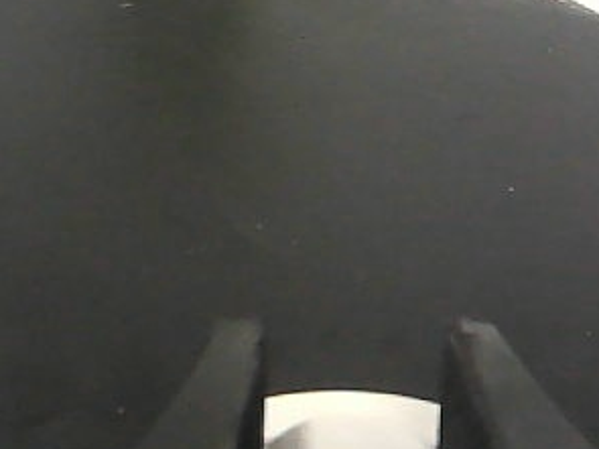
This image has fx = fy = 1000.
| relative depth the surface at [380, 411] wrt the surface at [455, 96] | -74 centimeters |
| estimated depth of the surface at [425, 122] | 81 centimeters |
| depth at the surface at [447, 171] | 75 centimeters |
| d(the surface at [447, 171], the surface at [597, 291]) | 16 centimeters |
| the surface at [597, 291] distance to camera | 64 centimeters |
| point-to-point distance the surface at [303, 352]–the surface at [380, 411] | 45 centimeters |
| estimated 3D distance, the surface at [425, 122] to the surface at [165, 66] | 23 centimeters |
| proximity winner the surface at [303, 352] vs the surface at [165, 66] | the surface at [303, 352] |
